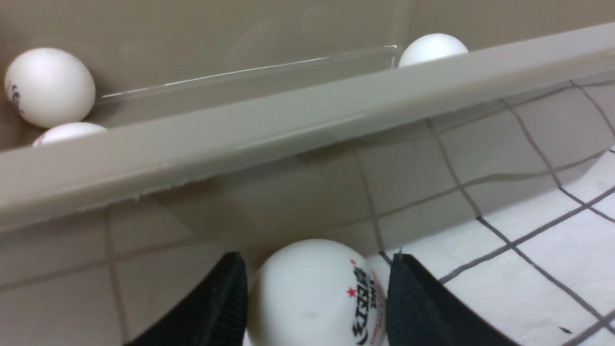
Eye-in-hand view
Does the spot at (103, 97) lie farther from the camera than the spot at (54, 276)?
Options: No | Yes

Yes

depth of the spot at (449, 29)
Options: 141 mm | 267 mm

267 mm

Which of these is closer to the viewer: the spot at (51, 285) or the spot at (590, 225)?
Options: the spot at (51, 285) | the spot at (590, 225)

the spot at (51, 285)

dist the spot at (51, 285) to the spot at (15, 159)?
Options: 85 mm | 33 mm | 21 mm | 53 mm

33 mm

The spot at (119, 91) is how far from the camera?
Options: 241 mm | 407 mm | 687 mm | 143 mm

241 mm

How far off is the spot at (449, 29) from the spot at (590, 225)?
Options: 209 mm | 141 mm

141 mm

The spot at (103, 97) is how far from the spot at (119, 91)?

9 mm

